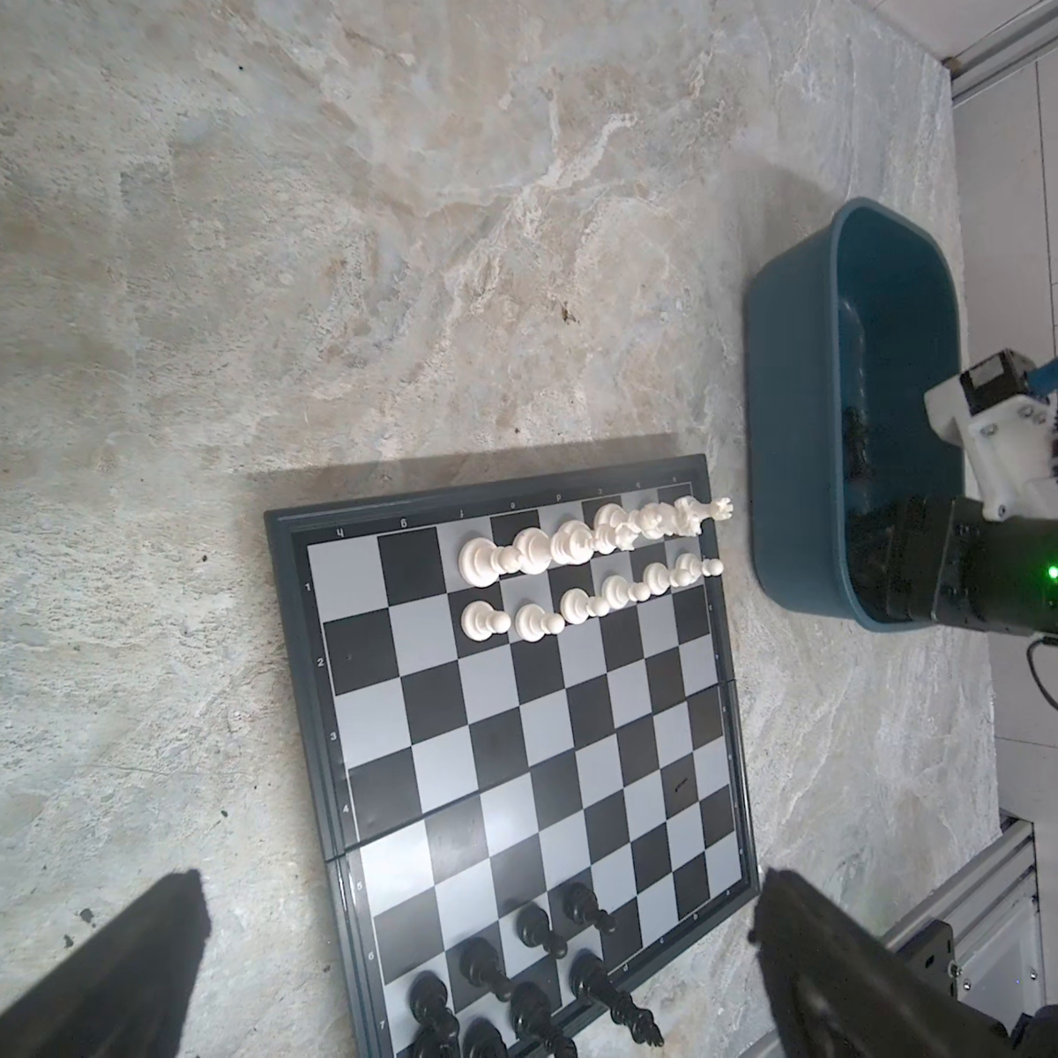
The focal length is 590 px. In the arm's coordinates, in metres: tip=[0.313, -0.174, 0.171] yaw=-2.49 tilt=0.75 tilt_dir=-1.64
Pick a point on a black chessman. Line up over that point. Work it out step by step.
Black chessman: pixel (589, 979)
Going straight down, the gripper lands at: (256, 731)
Gap right in the picture ≈ 0.147 m
Gap up in the picture ≈ -0.119 m
Picture right, in the arm's axes = (cos(yaw), sin(yaw)) = (cos(-2.49), sin(-2.49)) = (-0.795, -0.606)
Picture up, in the arm's axes = (-sin(yaw), cos(yaw)) = (0.606, -0.795)
Move = gap right · picture right + gap up · picture up = 0.147 · (-0.795, -0.606) + (-0.119) · (0.606, -0.795) = (-0.189, 0.006) m
New position = tip + move = (0.313, -0.174) + (-0.189, 0.006) = (0.124, -0.168) m
Length of the move = √((-0.189)² + 0.006²) = 0.189 m
Lined up before moving (within 0.02 m)? 0.189 ≥ 0.02, so no
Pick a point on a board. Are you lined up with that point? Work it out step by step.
Board: pixel (512, 769)
Going straight down, the gripper lands at: (256, 731)
Gap right in the picture ≈ 0.107 m
Gap up in the picture ≈ -0.024 m
Picture right, in the arm's axes = (cos(yaw), sin(yaw)) = (cos(-2.49), sin(-2.49)) = (-0.795, -0.606)
Picture up, in the arm's axes = (-sin(yaw), cos(yaw)) = (0.606, -0.795)
Move = gap right · picture right + gap up · picture up = 0.107 · (-0.795, -0.606) + (-0.024) · (0.606, -0.795) = (-0.100, -0.046) m
New position = tip + move = (0.313, -0.174) + (-0.100, -0.046) = (0.213, -0.220) m
Length of the move = √((-0.100)² + (-0.046)²) = 0.110 m
Lined up (within 0.02 m)? 0.110 ≥ 0.02, so no
